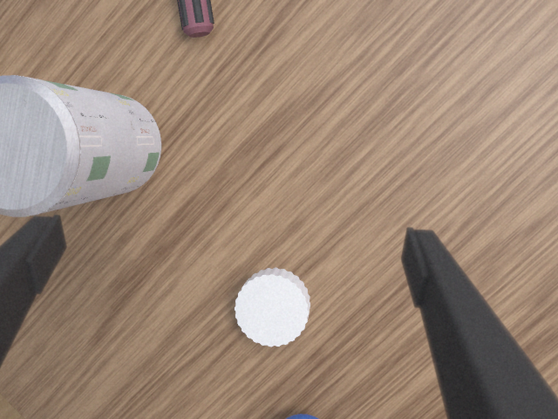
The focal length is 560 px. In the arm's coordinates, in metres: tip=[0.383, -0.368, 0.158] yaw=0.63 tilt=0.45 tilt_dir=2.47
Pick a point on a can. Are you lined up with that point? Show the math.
Can: at (50, 145)
Where the gripper would land: (304, 176)
Error right in the image ~ -0.107 m
Error up in the image ~ 0.016 m
Image right, in the arm's axes = (cos(yaw), sin(yaw)) = (cos(0.63), sin(0.63)) = (0.808, 0.589)
Image up, in the arm's axes = (-sin(yaw), cos(yaw)) = (-0.589, 0.808)
Move = error right * image right + error up * image up = -0.107 * (0.808, 0.589) + 0.016 * (-0.589, 0.808) = (-0.096, -0.050) m
Goal = tip + move = (0.383, -0.368) + (-0.096, -0.050) = (0.287, -0.418) m
Length of the move = sqrt((-0.096)**2 + (-0.050)**2) = 0.108 m
Lined up (within 0.02 m)? 0.108 >= 0.02, so no
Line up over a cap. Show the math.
Cap: at (273, 307)
Where the gripper would land: (304, 176)
Error right in the image ~ -0.014 m
Error up in the image ~ -0.084 m
Image right, in the arm's axes = (cos(yaw), sin(yaw)) = (cos(0.63), sin(0.63)) = (0.808, 0.589)
Image up, in the arm's axes = (-sin(yaw), cos(yaw)) = (-0.589, 0.808)
Move = error right * image right + error up * image up = -0.014 * (0.808, 0.589) + (-0.084) * (-0.589, 0.808) = (0.038, -0.076) m
Goal = tip + move = (0.383, -0.368) + (0.038, -0.076) = (0.421, -0.444) m
Length of the move = sqrt(0.038**2 + (-0.076)**2) = 0.085 m
Lined up already (within 0.02 m)? 0.085 >= 0.02, so no
